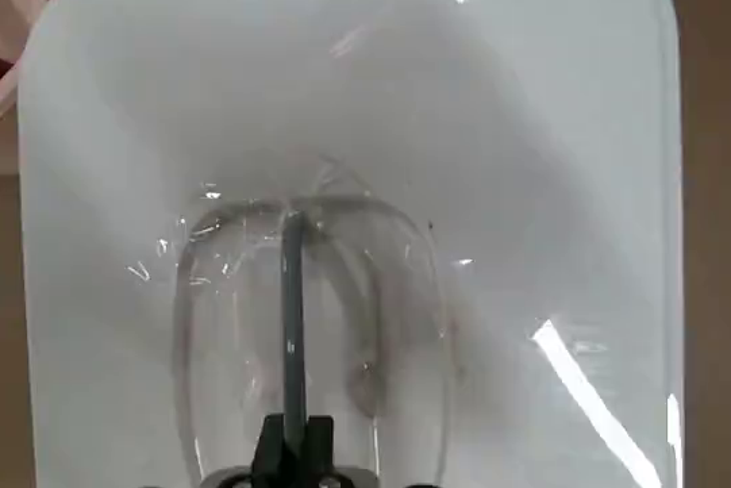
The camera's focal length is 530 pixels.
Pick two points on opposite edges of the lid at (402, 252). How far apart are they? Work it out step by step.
Actual size ~ 23.7 cm
Edge pixels: (24, 255), (681, 251)
Size in the image = sqrt((681 - 24)**2 + (255 - 251)**2) = 657 px
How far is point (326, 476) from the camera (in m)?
0.112
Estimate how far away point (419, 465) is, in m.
0.182
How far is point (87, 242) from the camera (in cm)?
19.8
